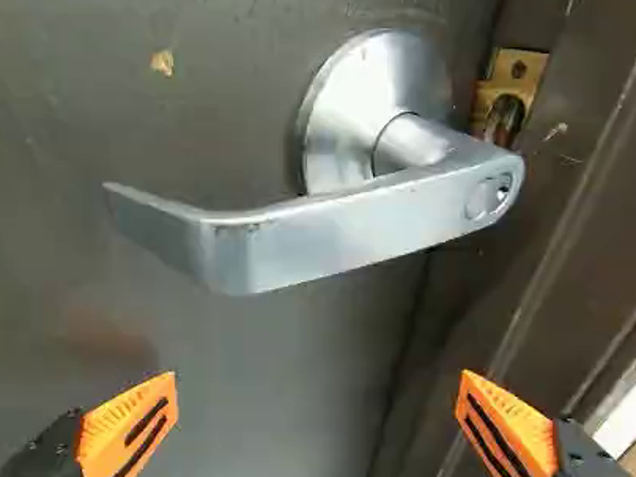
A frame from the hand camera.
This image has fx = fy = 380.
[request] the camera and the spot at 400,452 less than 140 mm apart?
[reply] no
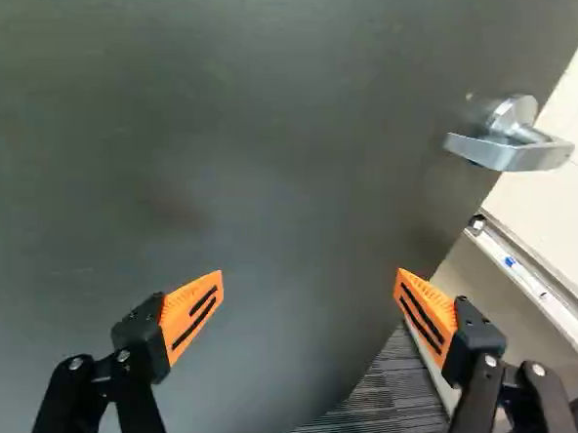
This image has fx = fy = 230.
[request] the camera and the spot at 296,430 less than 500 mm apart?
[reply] no
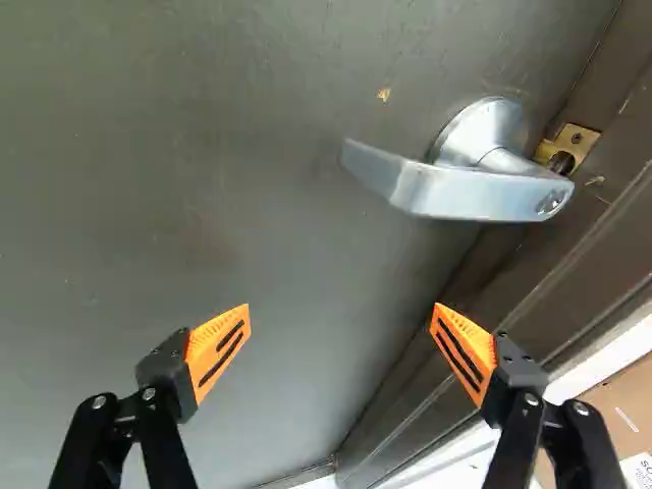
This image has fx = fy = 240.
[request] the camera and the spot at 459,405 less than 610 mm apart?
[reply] yes
